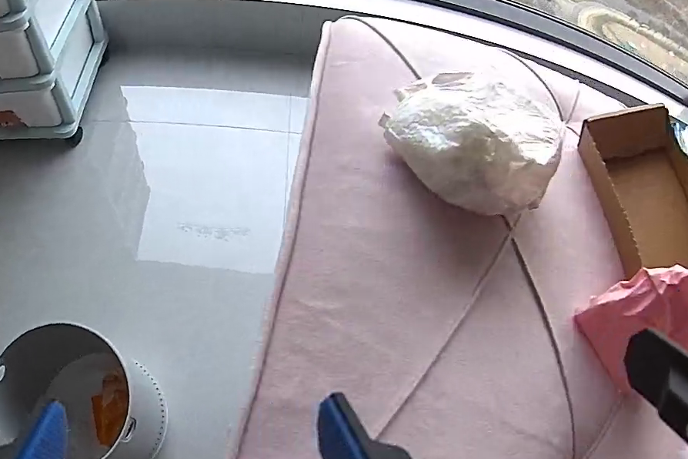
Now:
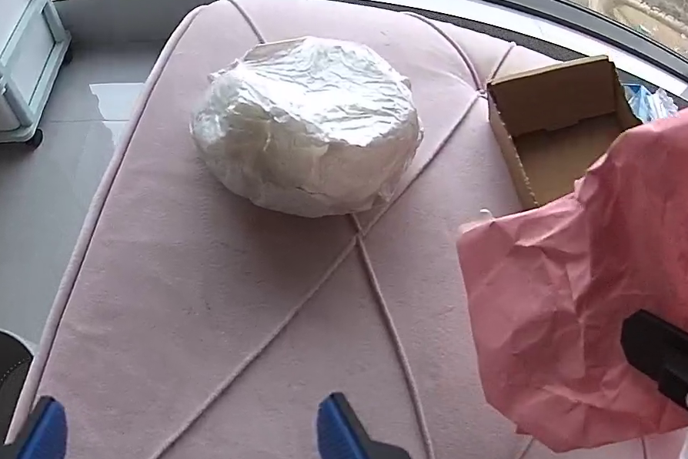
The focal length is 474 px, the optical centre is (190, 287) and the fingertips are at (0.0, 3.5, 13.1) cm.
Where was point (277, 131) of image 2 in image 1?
[498, 147]
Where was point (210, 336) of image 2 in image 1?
[422, 310]
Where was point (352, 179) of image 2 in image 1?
[530, 188]
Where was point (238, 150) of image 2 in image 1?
[461, 158]
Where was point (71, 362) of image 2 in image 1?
[305, 334]
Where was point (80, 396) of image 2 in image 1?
[320, 364]
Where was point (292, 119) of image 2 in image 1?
[510, 140]
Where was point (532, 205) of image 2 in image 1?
[624, 220]
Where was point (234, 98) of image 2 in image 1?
[461, 116]
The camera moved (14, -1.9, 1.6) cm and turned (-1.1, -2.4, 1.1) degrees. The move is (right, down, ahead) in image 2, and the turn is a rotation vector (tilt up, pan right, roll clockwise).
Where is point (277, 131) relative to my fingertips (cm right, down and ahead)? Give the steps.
In image 1: (498, 147)
Lens distortion: too large to triangulate
Estimated depth: about 19.2 cm
Right of the camera: about 3.7 cm
Down from the camera: about -6.7 cm
Offset = (right, down, depth) - fingertips = (3.7, -6.7, 19.2) - (0.0, 3.5, 13.1) = (3.7, -10.2, 6.1) cm
Between the fingers? no
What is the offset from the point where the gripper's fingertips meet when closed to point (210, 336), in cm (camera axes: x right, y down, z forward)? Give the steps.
In image 1: (422, 310)
Lens distortion: too large to triangulate
Estimated depth: about 23.5 cm
Right of the camera = (x - centre x) * depth / focal length = (210 - 190) * 23.5 / 474 = 1.0 cm
Down from the camera = (y - centre y) * depth / focal length = (336 - 287) * 23.5 / 474 = 2.4 cm
Offset = (right, down, depth) - fingertips = (1.0, 2.4, 23.5) - (0.0, 3.5, 13.1) = (1.0, -1.1, 10.4) cm
Between the fingers? no
